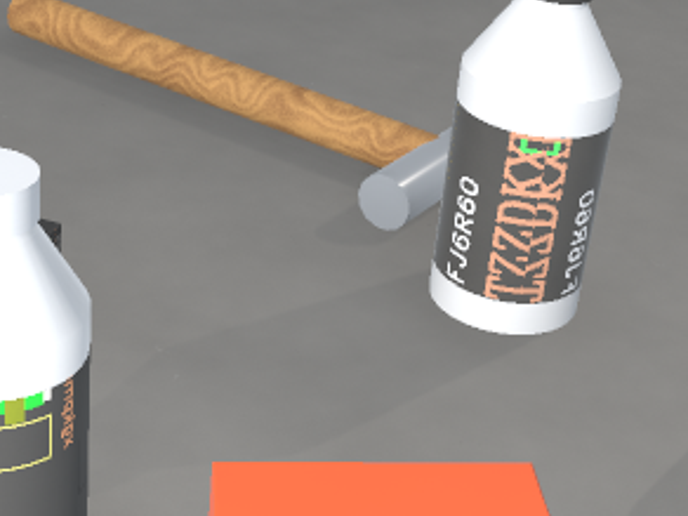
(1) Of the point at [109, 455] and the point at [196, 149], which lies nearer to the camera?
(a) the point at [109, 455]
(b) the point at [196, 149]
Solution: (a) the point at [109, 455]
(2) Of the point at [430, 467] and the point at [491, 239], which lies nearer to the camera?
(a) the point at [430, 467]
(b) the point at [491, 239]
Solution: (a) the point at [430, 467]
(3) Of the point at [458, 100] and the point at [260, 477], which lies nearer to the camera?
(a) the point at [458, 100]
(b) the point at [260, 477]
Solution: (b) the point at [260, 477]
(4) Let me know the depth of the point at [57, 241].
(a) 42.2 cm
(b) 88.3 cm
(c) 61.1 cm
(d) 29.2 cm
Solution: (c) 61.1 cm
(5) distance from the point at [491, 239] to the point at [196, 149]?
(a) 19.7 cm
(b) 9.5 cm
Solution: (a) 19.7 cm
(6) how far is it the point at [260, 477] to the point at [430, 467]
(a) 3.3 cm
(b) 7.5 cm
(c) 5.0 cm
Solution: (c) 5.0 cm
